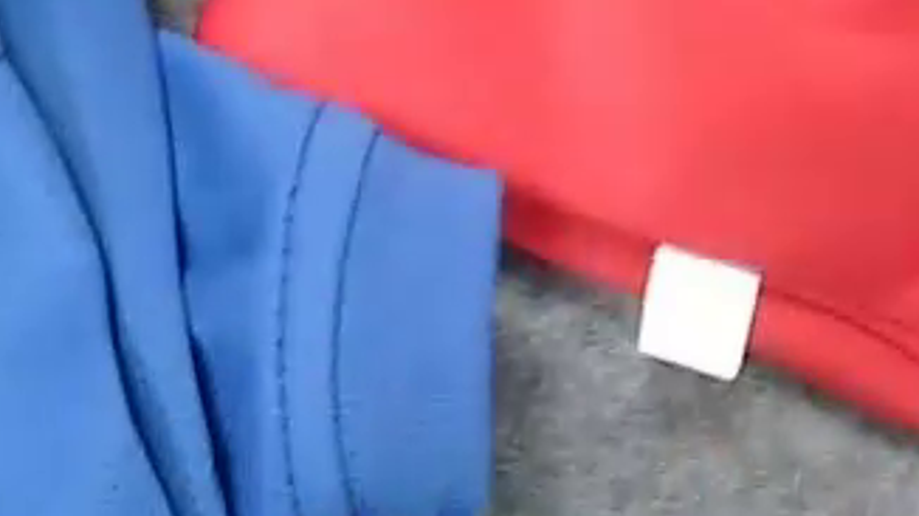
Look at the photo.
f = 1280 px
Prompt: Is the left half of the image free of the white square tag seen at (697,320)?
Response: Yes

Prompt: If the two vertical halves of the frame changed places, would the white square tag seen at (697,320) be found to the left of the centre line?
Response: Yes

